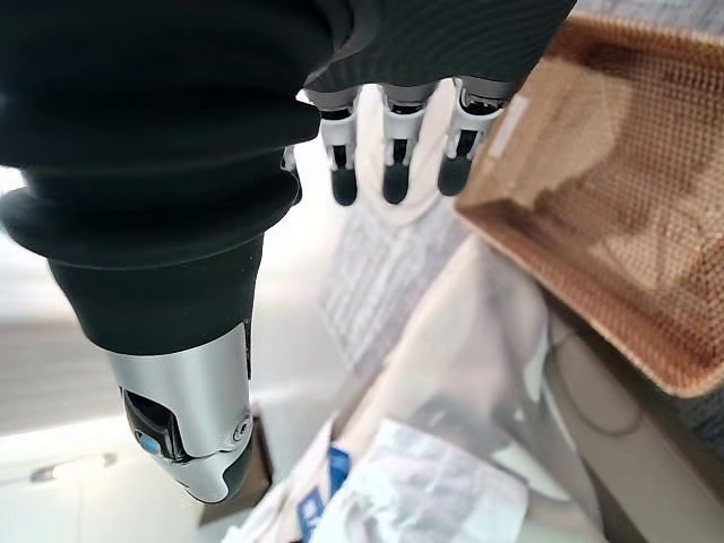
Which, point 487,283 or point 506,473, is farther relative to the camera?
point 487,283

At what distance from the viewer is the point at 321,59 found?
0.203ft

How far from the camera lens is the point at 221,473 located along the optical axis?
0.076 m

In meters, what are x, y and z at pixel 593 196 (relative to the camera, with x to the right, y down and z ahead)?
(0.335, -0.125, 0.489)

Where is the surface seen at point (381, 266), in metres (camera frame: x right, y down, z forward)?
(0.106, -0.068, 1.099)

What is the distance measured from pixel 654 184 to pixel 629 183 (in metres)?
0.027

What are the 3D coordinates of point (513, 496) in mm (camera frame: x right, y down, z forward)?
(170, 214, 369)

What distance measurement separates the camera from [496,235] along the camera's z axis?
0.518 m

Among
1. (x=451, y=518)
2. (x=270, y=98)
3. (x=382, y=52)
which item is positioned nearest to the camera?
(x=270, y=98)

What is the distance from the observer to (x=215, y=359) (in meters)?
0.065

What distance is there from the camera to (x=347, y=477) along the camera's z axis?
428 mm

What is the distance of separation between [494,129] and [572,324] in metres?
0.279

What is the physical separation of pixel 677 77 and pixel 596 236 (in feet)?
0.644

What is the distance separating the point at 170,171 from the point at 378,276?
108.0 cm

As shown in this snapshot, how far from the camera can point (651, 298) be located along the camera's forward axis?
431mm

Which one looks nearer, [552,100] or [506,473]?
[506,473]

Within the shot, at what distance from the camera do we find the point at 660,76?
1.386ft

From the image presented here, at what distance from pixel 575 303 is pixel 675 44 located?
28.5cm

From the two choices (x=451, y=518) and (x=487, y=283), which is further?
(x=487, y=283)

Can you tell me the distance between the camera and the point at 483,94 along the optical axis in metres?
0.117

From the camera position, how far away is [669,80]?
41.5 cm

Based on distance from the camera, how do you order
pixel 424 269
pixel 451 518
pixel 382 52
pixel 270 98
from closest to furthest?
1. pixel 270 98
2. pixel 382 52
3. pixel 451 518
4. pixel 424 269

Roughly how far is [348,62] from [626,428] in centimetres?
45.4
